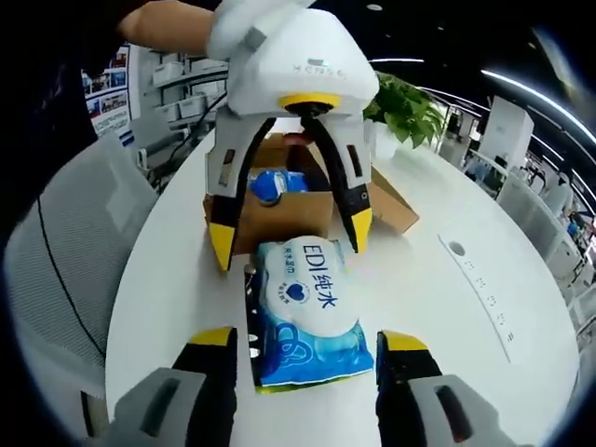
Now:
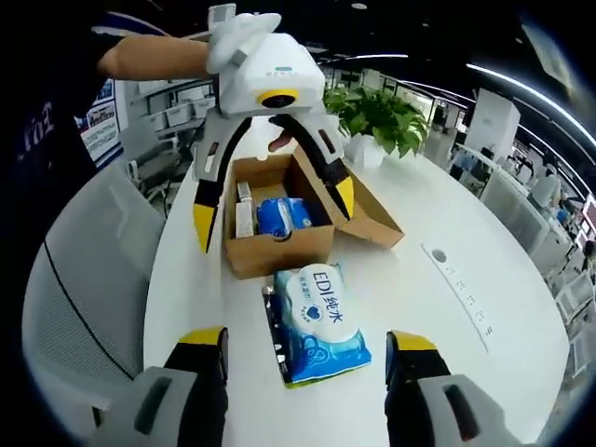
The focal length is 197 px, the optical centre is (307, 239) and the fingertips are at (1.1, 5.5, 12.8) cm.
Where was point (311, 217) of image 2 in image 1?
[309, 189]
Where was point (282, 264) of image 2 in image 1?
[269, 233]
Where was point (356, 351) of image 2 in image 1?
[352, 352]
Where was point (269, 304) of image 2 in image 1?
[250, 287]
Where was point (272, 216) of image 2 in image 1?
[266, 186]
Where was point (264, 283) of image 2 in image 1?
[248, 260]
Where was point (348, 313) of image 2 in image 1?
[345, 297]
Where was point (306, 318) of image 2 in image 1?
[285, 298]
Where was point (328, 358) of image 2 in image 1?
[311, 357]
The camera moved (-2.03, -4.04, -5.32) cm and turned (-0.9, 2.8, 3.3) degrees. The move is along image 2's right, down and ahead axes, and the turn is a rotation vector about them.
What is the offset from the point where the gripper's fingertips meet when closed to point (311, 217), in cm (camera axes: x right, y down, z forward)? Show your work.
In image 1: (309, 189)
Lens distortion: small
Without the rotation = (309, 189) rotated by (0.9, -2.8, -3.3) degrees = (296, 186)
Shift in y = 186 − 217 = -31 px
Pixels from centre = 186 − 239 = -53 px
Depth = (focal length × move down − pixels from centre × move ahead) / shift = (197 × (-4.04) − (-53) × (-5.32)) / (-31) = (-795.88 − 281.96) / (-31) = -1077.84 / (-31) = 34.8 cm
Right of the camera = (x − centre x) × depth / focal length = (311 − 307) × 34.8 / 197 = 0.7 cm
Down from the camera = (y − centre y) × depth / focal length = (217 − 239) × 34.8 / 197 = -3.9 cm
From the fingertips = (right, down, depth) − fingertips = (0.7, -3.9, 34.8) − (1.1, 5.5, 12.8) = (-0.4, -9.4, 22.0) cm
Between the fingers? no
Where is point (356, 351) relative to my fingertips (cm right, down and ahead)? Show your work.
In image 1: (352, 352)
Lens distortion: too large to triangulate
Estimated depth ≈ 18.6 cm
Right of the camera ≈ 5.4 cm
Down from the camera ≈ 12.3 cm
From the fingertips = (right, down, depth) − fingertips = (5.4, 12.3, 18.6) − (1.1, 5.5, 12.8) = (4.3, 6.8, 5.8) cm
Between the fingers? no
